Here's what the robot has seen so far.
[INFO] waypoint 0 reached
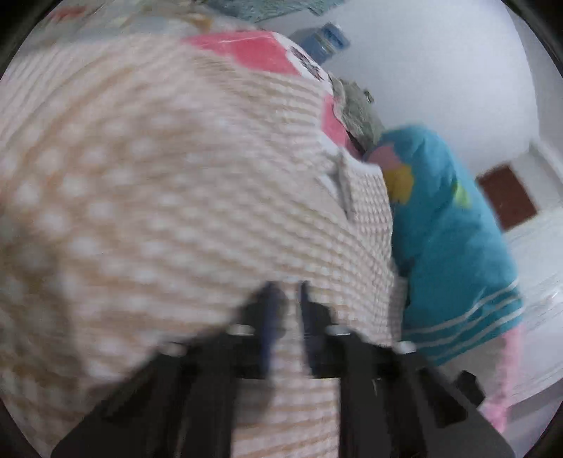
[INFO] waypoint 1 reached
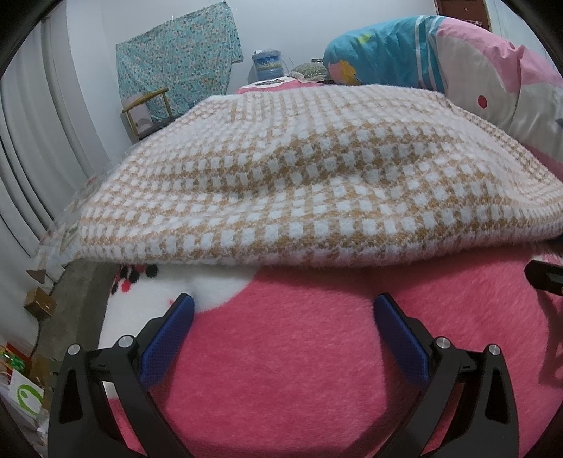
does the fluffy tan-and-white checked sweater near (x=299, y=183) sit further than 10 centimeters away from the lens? Yes
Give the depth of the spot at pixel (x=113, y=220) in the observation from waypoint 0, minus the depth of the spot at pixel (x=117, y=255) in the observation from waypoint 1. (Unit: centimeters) -7.3 centimeters
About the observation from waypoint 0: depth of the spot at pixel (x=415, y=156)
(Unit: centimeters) 31.4 centimeters
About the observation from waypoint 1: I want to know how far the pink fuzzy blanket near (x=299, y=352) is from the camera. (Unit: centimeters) 10.8 centimeters
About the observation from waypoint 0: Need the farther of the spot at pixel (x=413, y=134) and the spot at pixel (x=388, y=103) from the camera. The spot at pixel (x=388, y=103)
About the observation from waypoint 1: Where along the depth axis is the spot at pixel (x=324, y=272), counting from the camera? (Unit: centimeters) 14.3 centimeters
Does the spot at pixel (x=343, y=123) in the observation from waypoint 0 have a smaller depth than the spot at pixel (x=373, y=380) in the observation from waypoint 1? No
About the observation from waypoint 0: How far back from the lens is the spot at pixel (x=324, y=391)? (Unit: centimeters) 11.2 centimeters
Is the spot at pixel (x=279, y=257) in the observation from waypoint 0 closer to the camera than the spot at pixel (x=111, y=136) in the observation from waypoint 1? Yes
